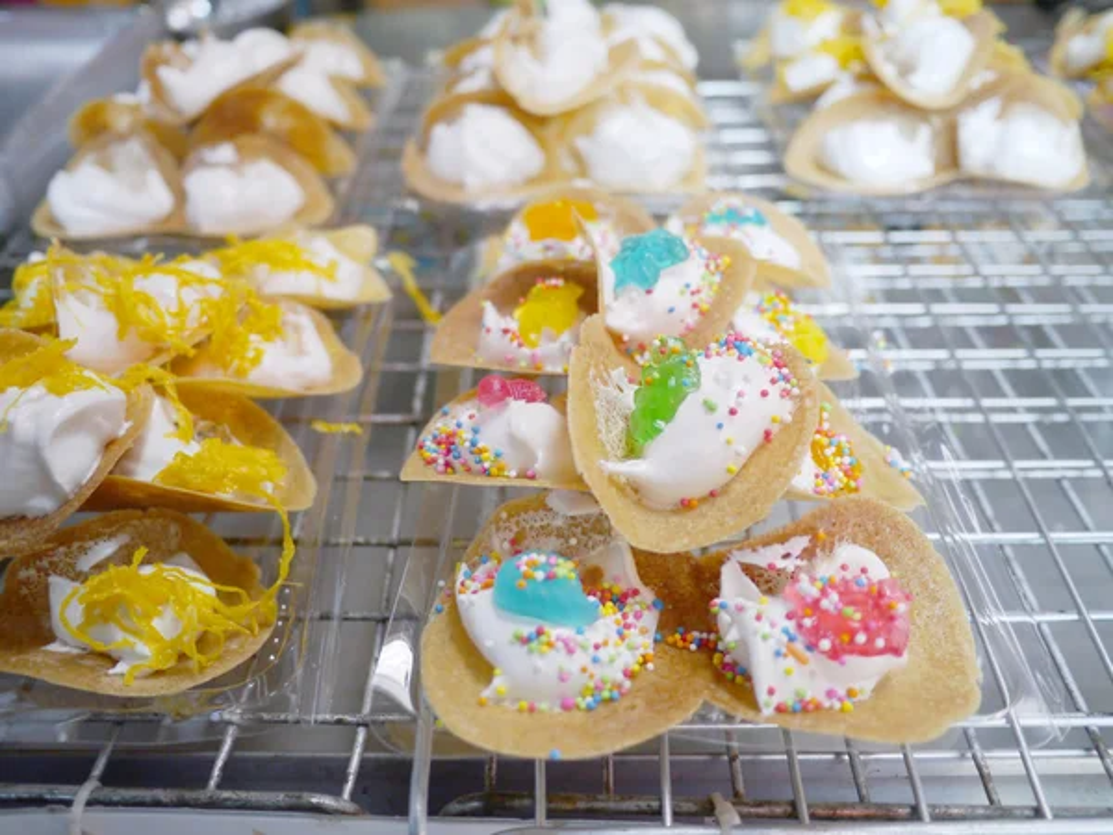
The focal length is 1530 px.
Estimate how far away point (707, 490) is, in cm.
32.3
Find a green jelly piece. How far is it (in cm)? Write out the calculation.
Location: (661, 394)
Opposite edges: (631, 453), (685, 351)
Span in pixels = sqrt((685 - 631)^2 + (453 - 351)^2) = 115 px
True span: about 2.5 cm
Distance = focal length * true span / span in pixels = 1530 * 2.5 / 115 = 33.3 cm
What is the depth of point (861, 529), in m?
0.333
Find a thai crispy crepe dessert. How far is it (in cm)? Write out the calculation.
Location: (551, 641)
Opposite edges: (470, 548), (640, 741)
Span in pixels = sqrt((640 - 470)^2 + (741 - 548)^2) = 257 px
True span: about 5.2 cm
Distance = focal length * true span / span in pixels = 1530 * 5.2 / 257 = 31.0 cm
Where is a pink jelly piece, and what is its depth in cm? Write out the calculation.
Location: (850, 616)
Opposite edges: (785, 598), (908, 624)
Span in pixels = sqrt((908 - 785)^2 + (624 - 598)^2) = 126 px
True span: about 2.5 cm
Distance = focal length * true span / span in pixels = 1530 * 2.5 / 126 = 30.4 cm
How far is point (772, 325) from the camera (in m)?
0.393
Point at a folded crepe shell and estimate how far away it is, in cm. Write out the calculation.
Location: (900, 691)
Opposite edges: (644, 579), (974, 657)
Span in pixels = sqrt((974 - 644)^2 + (657 - 579)^2) = 339 px
True span: about 7.0 cm
Distance = focal length * true span / span in pixels = 1530 * 7.0 / 339 = 31.6 cm
